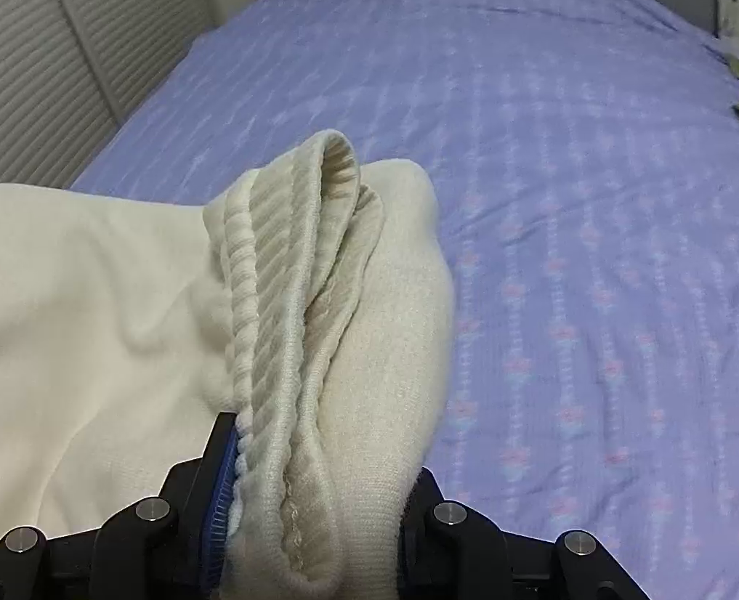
i need the depth for the spot at pixel [480, 167]
Report lengths in centimeters. Return JSON.
Answer: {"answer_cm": 57.4}
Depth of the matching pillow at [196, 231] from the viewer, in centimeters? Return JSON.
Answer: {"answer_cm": null}
What distance separates the spot at pixel [112, 159] from the camera, in centimeters? Return JSON.
Answer: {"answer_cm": 69.4}
For the log: distance between the spot at pixel [410, 565] and the wide bed at [621, 183], in centimeters? Return JSON.
Answer: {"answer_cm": 63.3}
